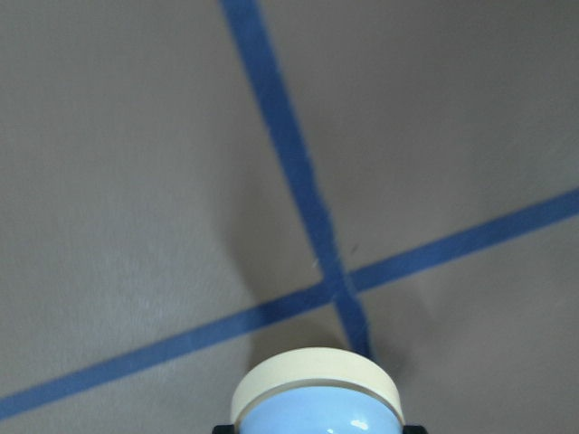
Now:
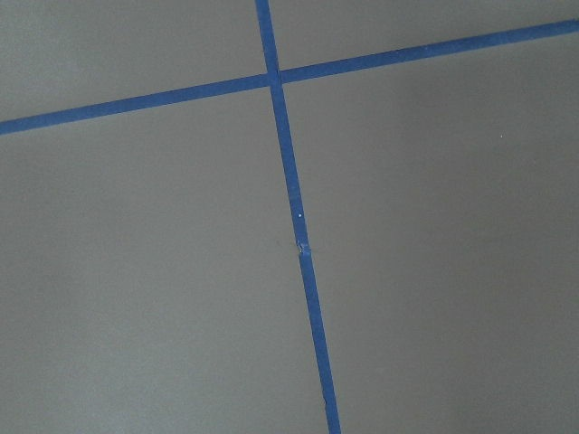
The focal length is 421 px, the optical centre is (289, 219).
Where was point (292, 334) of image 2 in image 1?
out of view
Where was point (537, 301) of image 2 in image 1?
out of view
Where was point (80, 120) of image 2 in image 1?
out of view
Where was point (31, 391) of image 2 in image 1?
out of view
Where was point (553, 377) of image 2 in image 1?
out of view
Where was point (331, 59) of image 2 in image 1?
out of view
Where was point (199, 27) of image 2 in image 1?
out of view
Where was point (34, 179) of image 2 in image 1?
out of view
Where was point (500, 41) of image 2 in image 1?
out of view
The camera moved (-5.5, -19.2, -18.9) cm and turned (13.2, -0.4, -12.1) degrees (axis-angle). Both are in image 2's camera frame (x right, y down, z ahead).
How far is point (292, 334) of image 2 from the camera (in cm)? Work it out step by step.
In image 1: out of view, so can't triangulate
Depth ~ 34.7 cm
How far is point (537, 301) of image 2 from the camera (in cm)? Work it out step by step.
In image 1: out of view, so can't triangulate
Depth ~ 34.1 cm
